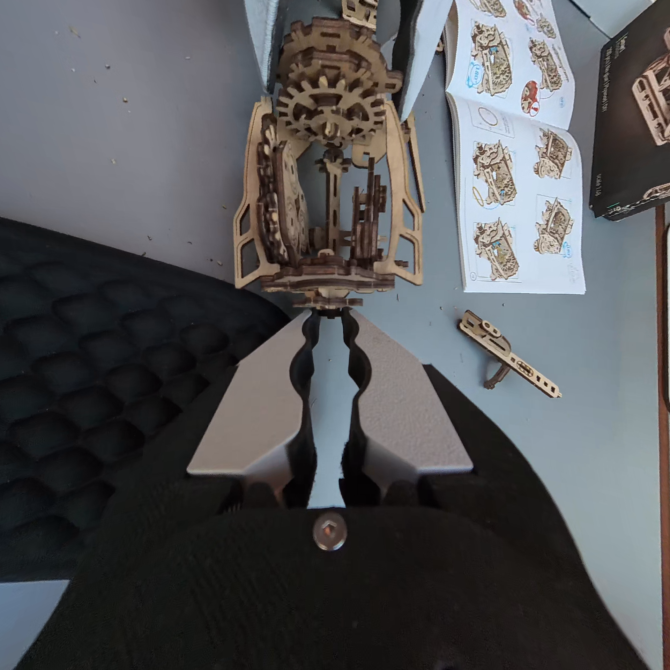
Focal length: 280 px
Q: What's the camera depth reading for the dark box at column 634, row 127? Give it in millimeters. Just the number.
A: 246
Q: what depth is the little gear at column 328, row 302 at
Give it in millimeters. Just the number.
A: 115
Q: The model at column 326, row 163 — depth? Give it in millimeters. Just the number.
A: 128
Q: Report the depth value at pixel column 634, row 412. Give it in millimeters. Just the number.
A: 266
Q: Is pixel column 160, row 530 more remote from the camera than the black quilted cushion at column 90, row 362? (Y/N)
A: N
